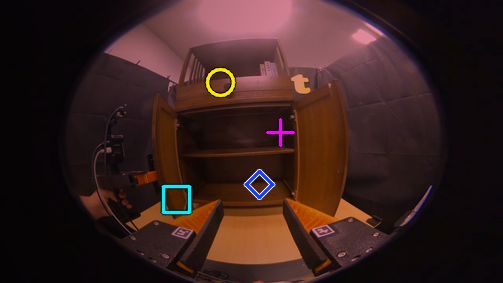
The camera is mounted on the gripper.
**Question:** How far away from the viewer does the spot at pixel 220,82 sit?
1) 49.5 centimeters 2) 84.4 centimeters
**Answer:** 1

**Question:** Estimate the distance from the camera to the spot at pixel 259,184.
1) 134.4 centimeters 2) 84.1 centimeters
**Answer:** 2

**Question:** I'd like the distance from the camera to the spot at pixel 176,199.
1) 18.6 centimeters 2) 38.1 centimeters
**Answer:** 2

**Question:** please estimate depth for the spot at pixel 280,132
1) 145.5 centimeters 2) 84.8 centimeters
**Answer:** 2

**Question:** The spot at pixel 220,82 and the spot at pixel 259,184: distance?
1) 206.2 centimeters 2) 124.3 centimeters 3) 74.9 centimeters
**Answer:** 3

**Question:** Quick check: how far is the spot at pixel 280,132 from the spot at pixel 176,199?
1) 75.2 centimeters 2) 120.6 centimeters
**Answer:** 1

